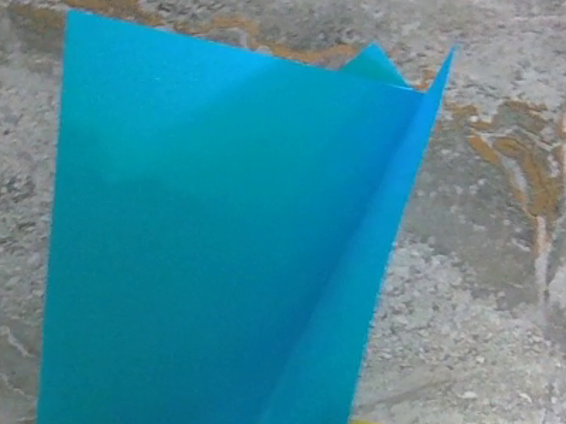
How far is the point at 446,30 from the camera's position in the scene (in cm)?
13.4

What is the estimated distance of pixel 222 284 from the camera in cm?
11.8

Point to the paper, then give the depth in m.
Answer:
[209, 270], 0.117 m

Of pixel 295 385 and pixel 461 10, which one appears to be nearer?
pixel 295 385

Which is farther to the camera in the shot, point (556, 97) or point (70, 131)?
point (556, 97)

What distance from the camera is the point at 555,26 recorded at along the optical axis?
0.454 feet

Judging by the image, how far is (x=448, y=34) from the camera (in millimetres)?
134

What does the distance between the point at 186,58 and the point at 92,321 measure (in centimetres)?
5.8

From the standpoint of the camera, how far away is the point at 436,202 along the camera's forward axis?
0.13 m

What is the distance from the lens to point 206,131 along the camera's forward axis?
116 millimetres

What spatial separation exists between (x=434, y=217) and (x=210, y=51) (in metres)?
0.07

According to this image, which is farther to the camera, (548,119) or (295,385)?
(548,119)

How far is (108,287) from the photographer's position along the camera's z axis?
0.12 m

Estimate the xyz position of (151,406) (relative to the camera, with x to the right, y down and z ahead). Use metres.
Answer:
(-0.028, 0.042, 0.118)

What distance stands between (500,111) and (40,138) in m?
0.11

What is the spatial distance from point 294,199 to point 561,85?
0.249 ft

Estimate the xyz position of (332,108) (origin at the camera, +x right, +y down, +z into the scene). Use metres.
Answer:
(0.011, -0.022, 0.119)

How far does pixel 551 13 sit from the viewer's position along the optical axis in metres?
0.14
